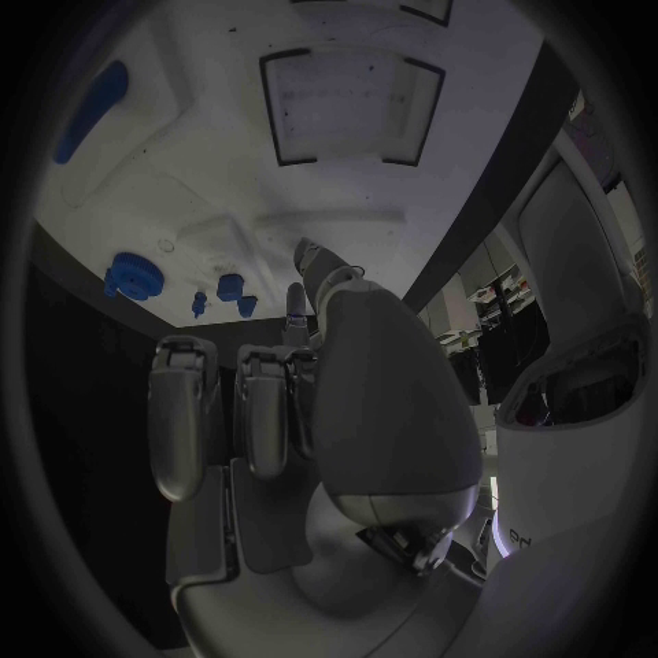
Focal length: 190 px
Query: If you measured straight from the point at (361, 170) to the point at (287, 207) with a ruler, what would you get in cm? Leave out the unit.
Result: 5.2
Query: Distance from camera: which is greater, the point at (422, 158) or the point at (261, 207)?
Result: point at (261, 207)
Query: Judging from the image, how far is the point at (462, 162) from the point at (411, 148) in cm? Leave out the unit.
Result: 5.4
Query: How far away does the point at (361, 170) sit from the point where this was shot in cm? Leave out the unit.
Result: 9.3
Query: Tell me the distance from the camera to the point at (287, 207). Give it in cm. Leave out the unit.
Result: 11.3
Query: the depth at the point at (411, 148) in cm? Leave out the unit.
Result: 6.4
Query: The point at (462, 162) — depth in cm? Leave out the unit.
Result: 7.9
